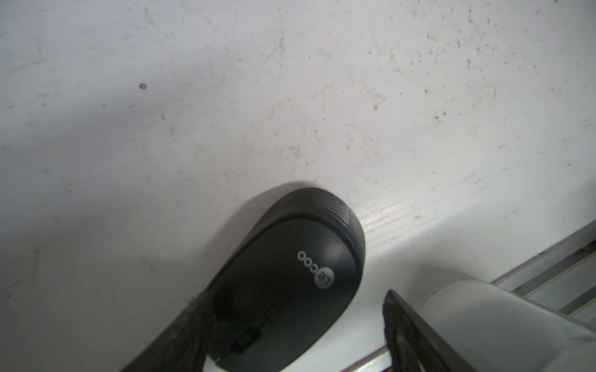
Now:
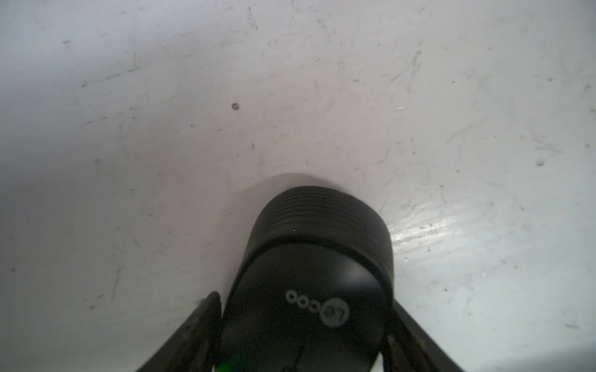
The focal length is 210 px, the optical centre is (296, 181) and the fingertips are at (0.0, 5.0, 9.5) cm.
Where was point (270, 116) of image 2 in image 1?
[174, 92]
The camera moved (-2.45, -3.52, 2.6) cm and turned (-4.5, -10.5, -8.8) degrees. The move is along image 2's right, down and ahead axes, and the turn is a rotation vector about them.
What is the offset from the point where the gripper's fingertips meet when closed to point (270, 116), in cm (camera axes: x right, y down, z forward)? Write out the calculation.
Same point in image 1: (174, 92)
Lens distortion: small
Corrected for the turn = (174, 92) rotated by (4.5, 10.5, 8.8) degrees = (232, 66)
Shift in y = 66 − 116 = -50 px
Pixels from centre = 66 − 181 = -115 px
Depth = (focal length × move down − pixels from centre × move ahead) / shift = (210 × (-3.52) − (-115) × 2.6) / (-50) = (-739.2 − (-299)) / (-50) = -440.2 / (-50) = 8.8 cm
Right of the camera = (x − centre x) × depth / focal length = (270 − 296) × 8.8 / 210 = -1.1 cm
Down from the camera = (y − centre y) × depth / focal length = (116 − 181) × 8.8 / 210 = -2.7 cm
From the fingertips = (right, down, depth) − fingertips = (-1.1, -2.7, 8.8) − (0.0, 5.0, 9.5) = (-1.1, -7.7, -0.7) cm
Between the fingers? no
